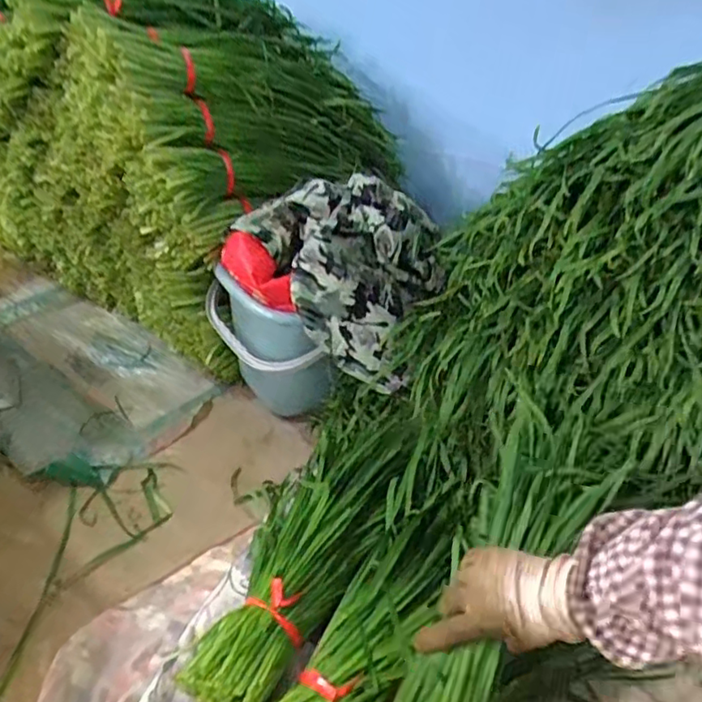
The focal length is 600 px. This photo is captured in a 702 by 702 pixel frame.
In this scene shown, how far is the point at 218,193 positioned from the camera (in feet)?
3.263

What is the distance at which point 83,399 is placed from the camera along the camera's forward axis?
111.5 centimetres

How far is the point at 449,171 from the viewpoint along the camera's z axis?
139.7 centimetres

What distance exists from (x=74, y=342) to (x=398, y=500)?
0.800 m

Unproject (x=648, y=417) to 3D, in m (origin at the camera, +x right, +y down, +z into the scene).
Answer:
(0.359, 0.080, 0.719)

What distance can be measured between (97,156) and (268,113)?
293 mm

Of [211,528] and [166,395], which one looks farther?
[166,395]

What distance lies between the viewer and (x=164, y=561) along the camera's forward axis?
0.831 m

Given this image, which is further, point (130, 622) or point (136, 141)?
point (136, 141)

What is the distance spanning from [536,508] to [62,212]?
1.036m

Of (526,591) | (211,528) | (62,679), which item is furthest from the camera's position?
(211,528)

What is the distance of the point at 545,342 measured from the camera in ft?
2.556

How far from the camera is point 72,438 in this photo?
1.020 metres

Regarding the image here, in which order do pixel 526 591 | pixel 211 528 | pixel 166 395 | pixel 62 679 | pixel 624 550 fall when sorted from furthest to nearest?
pixel 166 395, pixel 211 528, pixel 62 679, pixel 526 591, pixel 624 550

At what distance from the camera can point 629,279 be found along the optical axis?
2.289 ft

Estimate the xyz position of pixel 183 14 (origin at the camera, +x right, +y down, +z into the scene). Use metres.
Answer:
(-0.314, -0.630, 1.119)

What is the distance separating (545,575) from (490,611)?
6.4cm

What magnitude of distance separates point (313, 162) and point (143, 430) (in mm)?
565

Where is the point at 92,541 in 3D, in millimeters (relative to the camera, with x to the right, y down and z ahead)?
(-367, 271, 848)

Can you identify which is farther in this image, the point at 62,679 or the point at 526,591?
the point at 62,679

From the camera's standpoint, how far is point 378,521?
80.5cm

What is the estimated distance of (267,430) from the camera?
1.037 metres

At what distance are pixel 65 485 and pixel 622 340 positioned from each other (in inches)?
32.27
